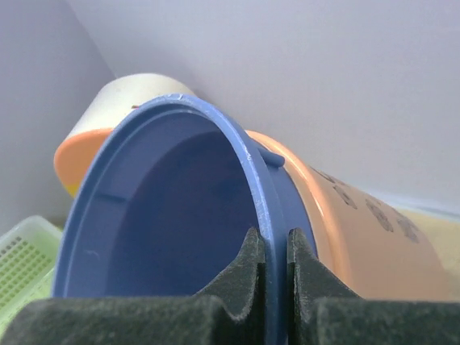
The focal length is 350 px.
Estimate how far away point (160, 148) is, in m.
0.232
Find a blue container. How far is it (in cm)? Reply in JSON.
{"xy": [185, 184], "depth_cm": 24.4}
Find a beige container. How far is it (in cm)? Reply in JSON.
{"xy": [135, 89], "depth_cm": 56.5}
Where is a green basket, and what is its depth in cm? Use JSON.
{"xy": [6, 276], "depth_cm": 63.7}
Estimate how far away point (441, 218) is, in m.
0.538
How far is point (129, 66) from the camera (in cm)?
70.5
